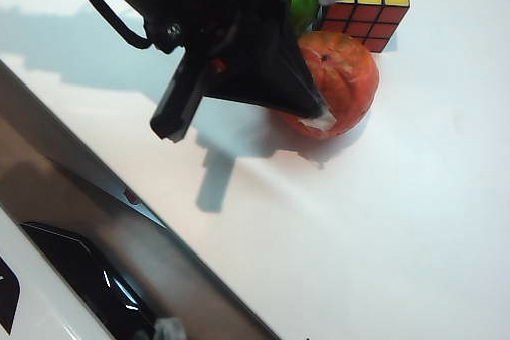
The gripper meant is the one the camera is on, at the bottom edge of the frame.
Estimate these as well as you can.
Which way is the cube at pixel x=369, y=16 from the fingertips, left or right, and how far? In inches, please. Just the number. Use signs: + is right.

+5.1

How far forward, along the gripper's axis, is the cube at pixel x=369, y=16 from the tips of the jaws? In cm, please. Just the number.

28.2

